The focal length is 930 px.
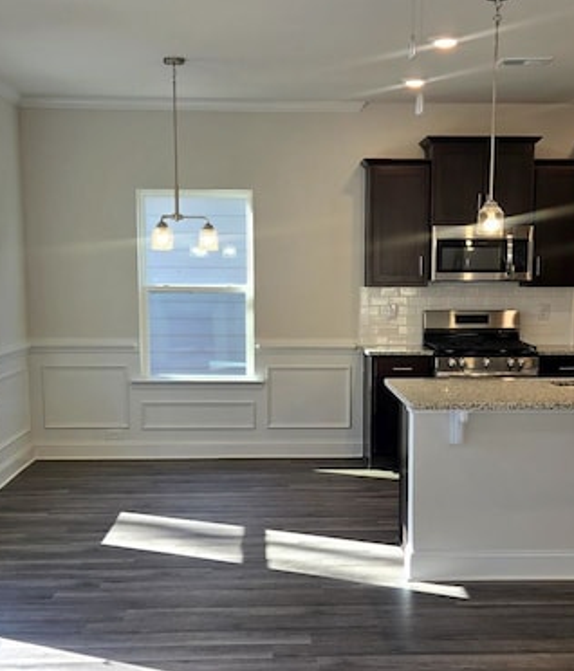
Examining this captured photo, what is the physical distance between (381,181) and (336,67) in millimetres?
1230

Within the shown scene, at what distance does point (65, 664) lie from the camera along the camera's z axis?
3.42 m

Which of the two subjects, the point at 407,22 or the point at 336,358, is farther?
the point at 336,358

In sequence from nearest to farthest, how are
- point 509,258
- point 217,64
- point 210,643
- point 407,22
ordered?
point 210,643 < point 407,22 < point 217,64 < point 509,258

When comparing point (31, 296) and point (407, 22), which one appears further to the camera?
point (31, 296)

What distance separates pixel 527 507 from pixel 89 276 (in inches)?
167

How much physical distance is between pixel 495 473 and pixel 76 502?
289 centimetres

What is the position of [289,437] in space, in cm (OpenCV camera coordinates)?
(2, 83, 744)

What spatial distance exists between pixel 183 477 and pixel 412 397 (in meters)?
2.77

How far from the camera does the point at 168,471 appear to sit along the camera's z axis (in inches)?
272

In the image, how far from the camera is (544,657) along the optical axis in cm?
346

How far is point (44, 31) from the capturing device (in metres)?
5.17

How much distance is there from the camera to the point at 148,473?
6.86m

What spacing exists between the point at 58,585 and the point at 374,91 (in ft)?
13.9

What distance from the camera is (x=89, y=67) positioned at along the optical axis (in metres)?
6.12

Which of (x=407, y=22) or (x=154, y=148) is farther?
(x=154, y=148)

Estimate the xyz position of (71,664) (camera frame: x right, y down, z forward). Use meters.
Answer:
(-0.82, 1.25, 3.42)

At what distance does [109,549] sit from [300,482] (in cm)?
192

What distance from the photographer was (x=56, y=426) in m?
7.41

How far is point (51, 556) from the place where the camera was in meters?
4.82

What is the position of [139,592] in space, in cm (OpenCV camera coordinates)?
(-68, 120, 423)

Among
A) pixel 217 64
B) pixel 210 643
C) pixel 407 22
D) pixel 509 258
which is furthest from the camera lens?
pixel 509 258

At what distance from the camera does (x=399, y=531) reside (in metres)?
5.15
